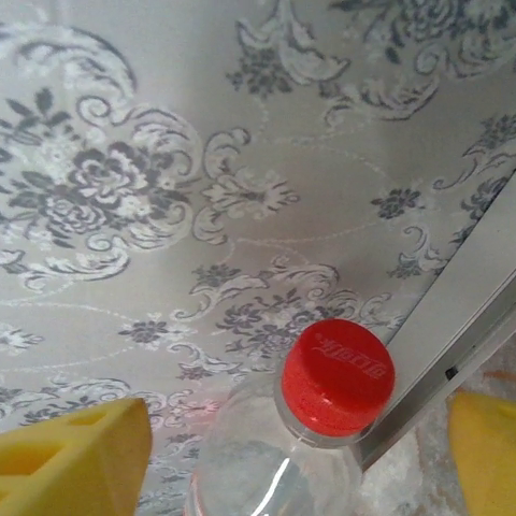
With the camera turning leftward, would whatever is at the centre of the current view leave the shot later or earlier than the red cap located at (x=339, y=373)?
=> Later.
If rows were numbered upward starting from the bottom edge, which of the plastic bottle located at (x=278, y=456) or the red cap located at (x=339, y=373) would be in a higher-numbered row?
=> The red cap.
